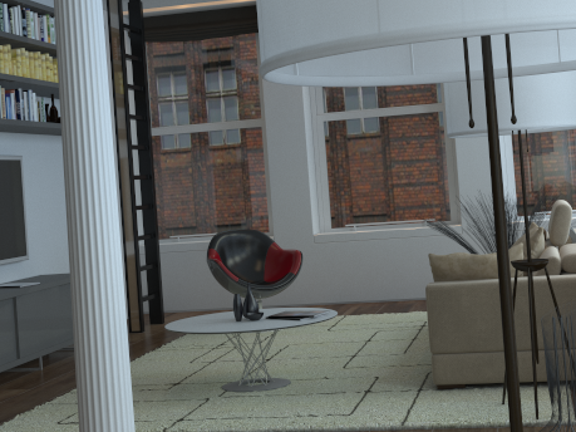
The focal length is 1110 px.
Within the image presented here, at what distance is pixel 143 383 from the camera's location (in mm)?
7000

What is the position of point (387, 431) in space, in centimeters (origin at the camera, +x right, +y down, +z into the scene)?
(47, 101, 528)

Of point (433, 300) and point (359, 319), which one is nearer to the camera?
point (433, 300)

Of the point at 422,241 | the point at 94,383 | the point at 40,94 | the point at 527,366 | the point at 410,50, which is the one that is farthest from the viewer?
the point at 422,241

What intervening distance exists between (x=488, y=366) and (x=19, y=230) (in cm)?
411

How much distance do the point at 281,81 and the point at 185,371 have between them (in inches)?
225

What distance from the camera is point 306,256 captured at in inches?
426

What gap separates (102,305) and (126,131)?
608 centimetres

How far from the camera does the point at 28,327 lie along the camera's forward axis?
780 cm

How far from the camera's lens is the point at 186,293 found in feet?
36.4

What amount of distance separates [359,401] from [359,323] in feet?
10.3

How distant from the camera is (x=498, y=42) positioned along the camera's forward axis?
2023mm

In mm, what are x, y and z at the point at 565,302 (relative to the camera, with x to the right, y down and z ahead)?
(1465, 452, 5898)

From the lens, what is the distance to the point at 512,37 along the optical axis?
2017mm

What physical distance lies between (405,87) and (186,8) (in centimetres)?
231

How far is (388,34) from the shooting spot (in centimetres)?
139

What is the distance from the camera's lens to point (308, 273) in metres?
10.8

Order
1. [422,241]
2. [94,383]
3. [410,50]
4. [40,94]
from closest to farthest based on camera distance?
1. [410,50]
2. [94,383]
3. [40,94]
4. [422,241]

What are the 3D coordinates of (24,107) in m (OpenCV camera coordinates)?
(-1.93, -0.79, 8.13)

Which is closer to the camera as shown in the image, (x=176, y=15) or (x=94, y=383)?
(x=94, y=383)

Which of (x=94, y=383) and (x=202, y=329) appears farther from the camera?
(x=202, y=329)

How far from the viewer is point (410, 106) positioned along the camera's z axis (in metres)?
10.9

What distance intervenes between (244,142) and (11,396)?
15.7 ft
